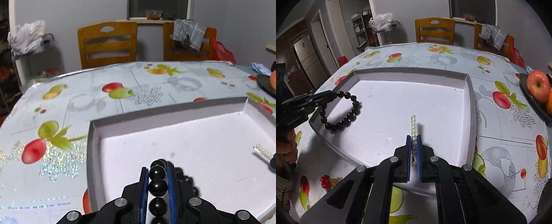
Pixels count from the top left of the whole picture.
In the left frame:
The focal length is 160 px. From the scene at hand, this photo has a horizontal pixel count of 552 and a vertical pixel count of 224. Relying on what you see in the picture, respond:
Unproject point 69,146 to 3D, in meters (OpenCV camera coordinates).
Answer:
(-0.106, 0.048, 0.222)

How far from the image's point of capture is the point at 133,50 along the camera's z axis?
1054 mm

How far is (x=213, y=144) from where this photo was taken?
0.21 meters

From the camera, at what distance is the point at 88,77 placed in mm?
442

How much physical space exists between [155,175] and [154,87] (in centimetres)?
28.0

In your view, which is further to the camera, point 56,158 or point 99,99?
point 99,99

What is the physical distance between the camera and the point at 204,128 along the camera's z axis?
23.8 cm

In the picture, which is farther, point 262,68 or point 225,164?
point 262,68

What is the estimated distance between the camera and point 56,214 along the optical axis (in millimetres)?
132

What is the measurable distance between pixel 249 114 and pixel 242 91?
0.467ft

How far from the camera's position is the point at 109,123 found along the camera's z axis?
0.22 m

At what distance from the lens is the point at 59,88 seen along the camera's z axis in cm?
39.6

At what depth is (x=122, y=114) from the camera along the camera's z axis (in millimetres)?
219

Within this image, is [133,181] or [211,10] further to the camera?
[211,10]

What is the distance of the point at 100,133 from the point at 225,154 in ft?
0.59

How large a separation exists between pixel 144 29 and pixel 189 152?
3.836 ft

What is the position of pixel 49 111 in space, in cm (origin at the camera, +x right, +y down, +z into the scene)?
(-19.3, -0.7, 30.7)

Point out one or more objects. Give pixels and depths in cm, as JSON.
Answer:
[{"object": "tray", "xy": [167, 115], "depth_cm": 23.8}]
